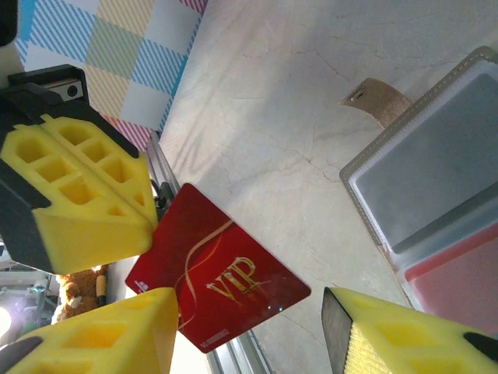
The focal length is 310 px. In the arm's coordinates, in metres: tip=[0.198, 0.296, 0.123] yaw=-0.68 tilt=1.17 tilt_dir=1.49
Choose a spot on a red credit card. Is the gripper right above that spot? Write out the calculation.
Red credit card: at (230, 284)
Where the gripper would land: (291, 304)
Offset right in the image ≈ -0.021 m
Offset up in the image ≈ 0.008 m
Image right, in the arm's axes = (cos(yaw), sin(yaw)) = (cos(-0.68), sin(-0.68)) = (0.778, -0.629)
Image up, in the arm's axes = (-sin(yaw), cos(yaw)) = (0.629, 0.778)
Move = offset right × image right + offset up × image up = -0.021 × (0.778, -0.629) + 0.008 × (0.629, 0.778) = (-0.011, 0.019) m
Target = tip + move = (0.198, 0.296) + (-0.011, 0.019) = (0.187, 0.315) m
Length of the move = √((-0.011)² + 0.019²) = 0.022 m
Lined up (within 0.02 m)? 0.022 ≥ 0.02, so no
